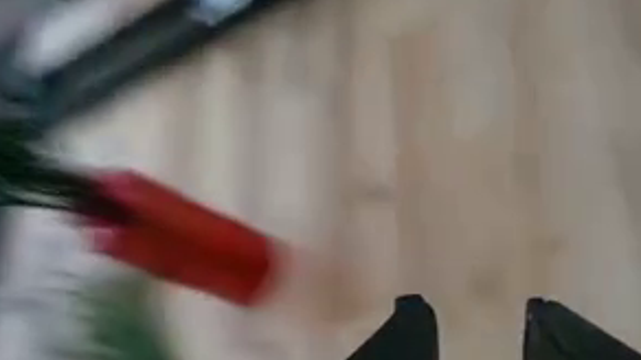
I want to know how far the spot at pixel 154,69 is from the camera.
654 mm
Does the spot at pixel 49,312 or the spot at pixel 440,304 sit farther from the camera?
the spot at pixel 49,312
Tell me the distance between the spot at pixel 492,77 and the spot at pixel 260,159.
182 mm
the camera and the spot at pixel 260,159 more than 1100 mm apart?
no
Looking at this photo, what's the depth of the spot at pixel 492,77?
412 mm
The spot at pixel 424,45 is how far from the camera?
458 mm
